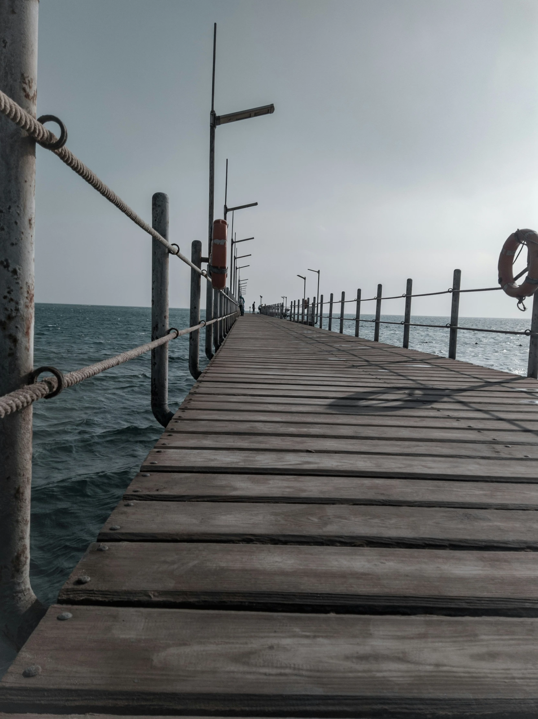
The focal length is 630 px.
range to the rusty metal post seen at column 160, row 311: 3.51 m
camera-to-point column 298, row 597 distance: 2.23 m
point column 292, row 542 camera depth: 2.39 m
